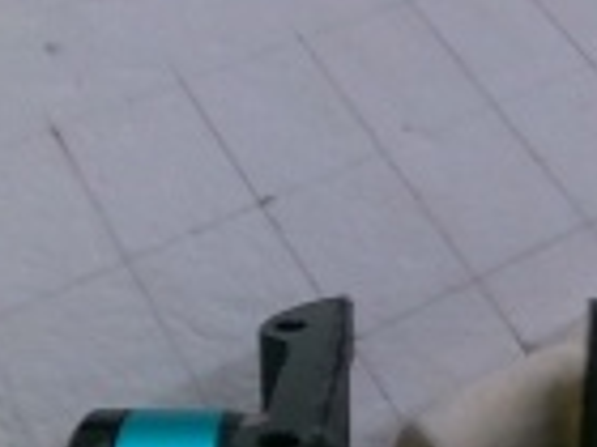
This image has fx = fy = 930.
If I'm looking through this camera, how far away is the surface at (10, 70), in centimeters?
Depth: 13.8 cm.
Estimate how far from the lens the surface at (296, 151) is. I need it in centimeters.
Close to 13.4 cm.
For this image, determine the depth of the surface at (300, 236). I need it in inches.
Roughly 4.9 in.
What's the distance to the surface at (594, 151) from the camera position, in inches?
Looks like 5.4 in.
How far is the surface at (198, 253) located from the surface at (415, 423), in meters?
I get 0.043 m.
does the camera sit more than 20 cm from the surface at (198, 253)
nope
